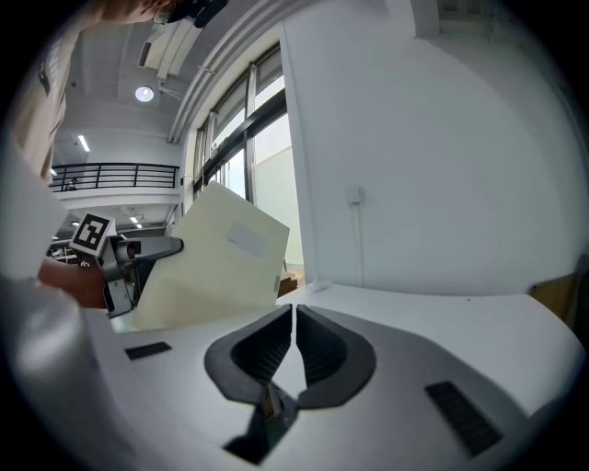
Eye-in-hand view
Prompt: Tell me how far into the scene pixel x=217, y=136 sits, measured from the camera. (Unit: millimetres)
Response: 2581 mm

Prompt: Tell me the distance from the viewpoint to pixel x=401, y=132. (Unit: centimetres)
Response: 51.3 cm

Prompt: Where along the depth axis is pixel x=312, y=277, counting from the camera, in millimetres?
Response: 898 mm

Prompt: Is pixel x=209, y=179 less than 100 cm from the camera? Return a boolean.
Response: false

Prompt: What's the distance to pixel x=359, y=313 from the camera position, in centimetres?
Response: 47.5 cm

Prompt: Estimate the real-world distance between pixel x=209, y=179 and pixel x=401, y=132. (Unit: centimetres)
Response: 336.1 cm

